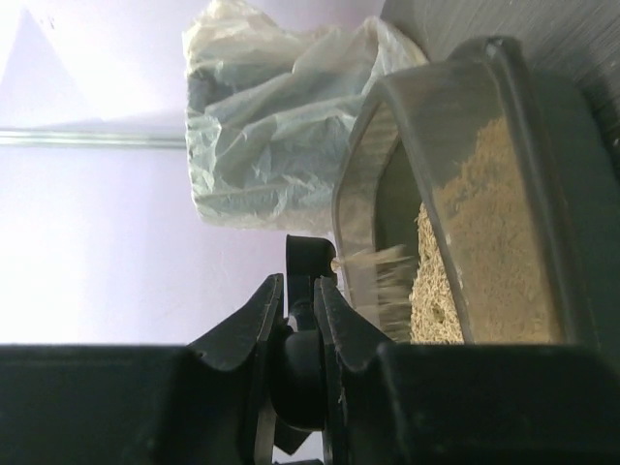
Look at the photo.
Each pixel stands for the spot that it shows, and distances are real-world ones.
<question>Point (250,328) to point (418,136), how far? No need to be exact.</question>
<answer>14cm</answer>
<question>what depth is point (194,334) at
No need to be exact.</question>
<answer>89cm</answer>
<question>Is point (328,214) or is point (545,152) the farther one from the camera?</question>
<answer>point (328,214)</answer>
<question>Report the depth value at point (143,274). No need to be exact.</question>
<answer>92cm</answer>
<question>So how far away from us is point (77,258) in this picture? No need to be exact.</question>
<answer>92cm</answer>
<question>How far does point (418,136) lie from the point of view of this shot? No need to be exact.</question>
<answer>19cm</answer>
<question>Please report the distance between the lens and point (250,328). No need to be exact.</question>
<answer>9cm</answer>
